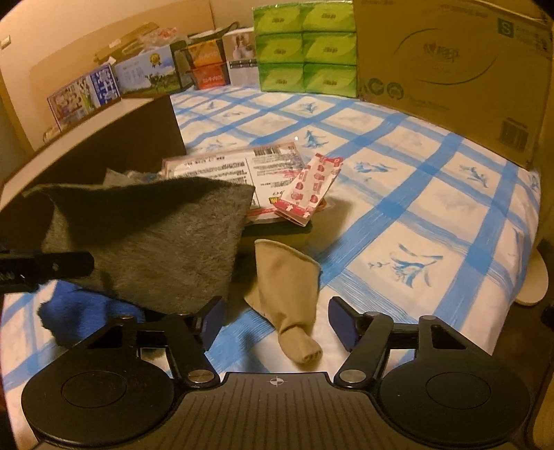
depth order the flat printed packet at (239,170) vs the grey cloth at (156,239) - farther: the flat printed packet
depth reading for the point at (226,111): 54 cm
the point at (101,306) range from camera: 17 cm
the red-white sachet at (312,187) camera range: 21 cm
the beige sock at (287,291) distance to camera: 18 cm
nearer to lens (the point at (223,91) / the point at (404,76)): the point at (404,76)
range the grey cloth at (156,239) to the beige sock at (287,291): 11 cm
distance camera to the point at (460,105): 33 cm
